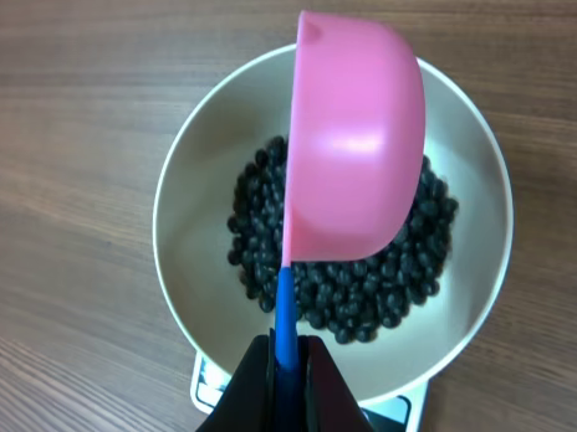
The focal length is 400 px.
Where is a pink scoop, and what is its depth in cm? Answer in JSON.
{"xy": [355, 147], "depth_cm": 10.0}
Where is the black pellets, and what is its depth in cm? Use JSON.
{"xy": [374, 294], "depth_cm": 22.0}
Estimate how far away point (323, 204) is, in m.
0.10
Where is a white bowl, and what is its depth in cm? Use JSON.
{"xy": [180, 189], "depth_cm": 22.3}
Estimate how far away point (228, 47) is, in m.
0.34
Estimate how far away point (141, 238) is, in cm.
34.1
